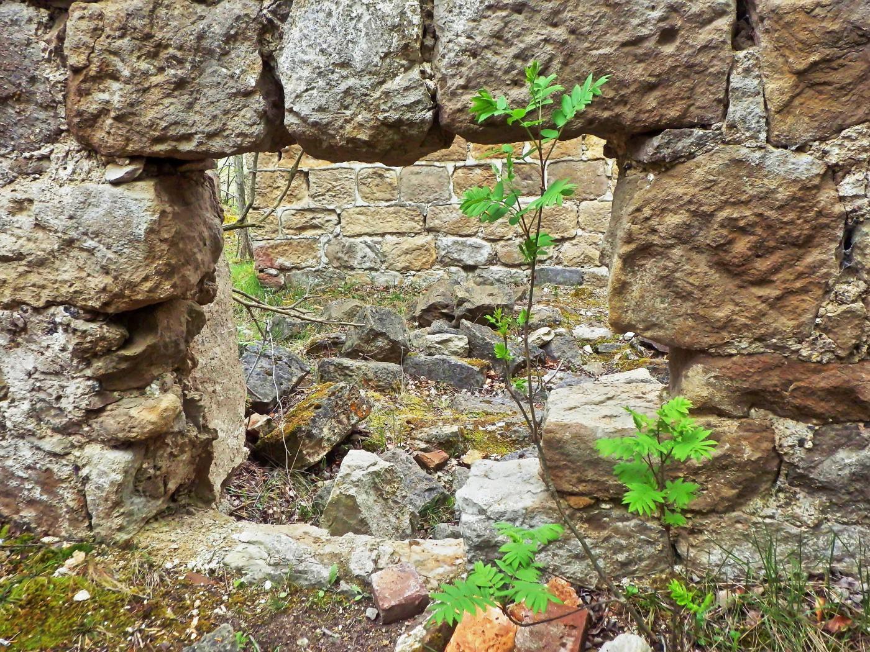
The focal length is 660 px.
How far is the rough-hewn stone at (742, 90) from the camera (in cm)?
167.3
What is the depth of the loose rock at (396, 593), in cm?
190.7
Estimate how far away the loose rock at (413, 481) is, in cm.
290.2
